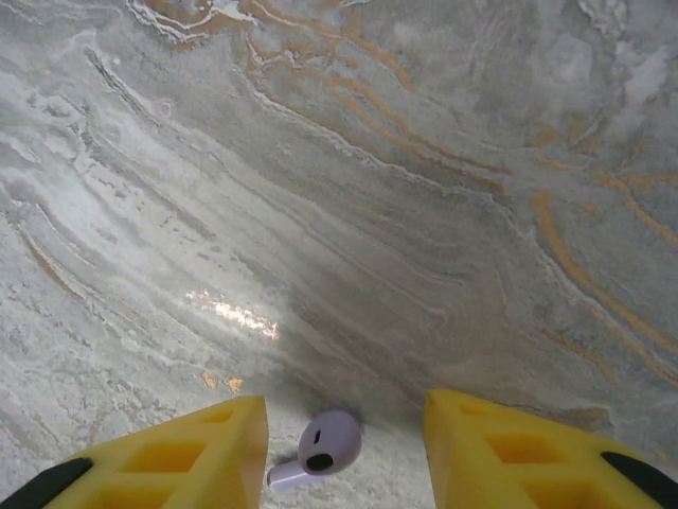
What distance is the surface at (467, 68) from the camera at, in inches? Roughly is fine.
3 inches.
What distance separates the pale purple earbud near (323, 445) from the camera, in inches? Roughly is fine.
4 inches.
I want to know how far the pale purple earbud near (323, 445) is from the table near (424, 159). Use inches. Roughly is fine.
3 inches.
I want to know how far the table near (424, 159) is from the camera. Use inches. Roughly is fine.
3 inches.
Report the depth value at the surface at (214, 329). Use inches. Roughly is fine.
4 inches.
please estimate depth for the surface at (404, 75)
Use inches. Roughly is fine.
3 inches.
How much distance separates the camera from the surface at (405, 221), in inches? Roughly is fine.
4 inches.
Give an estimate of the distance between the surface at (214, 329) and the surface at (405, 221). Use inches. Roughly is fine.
2 inches.
